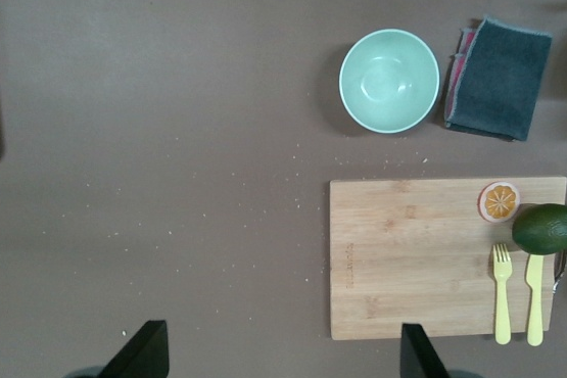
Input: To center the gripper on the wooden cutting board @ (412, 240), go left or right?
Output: right
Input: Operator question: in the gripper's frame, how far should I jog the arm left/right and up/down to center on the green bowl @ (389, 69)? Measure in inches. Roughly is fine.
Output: right by 4, up by 7
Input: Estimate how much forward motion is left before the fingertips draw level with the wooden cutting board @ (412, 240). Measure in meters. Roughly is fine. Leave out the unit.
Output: 0.38
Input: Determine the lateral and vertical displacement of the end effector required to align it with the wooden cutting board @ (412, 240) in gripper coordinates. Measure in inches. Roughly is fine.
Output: right by 6, down by 2
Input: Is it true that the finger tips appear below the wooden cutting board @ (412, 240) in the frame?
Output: yes
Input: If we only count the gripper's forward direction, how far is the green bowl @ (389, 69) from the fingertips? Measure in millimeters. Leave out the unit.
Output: 356
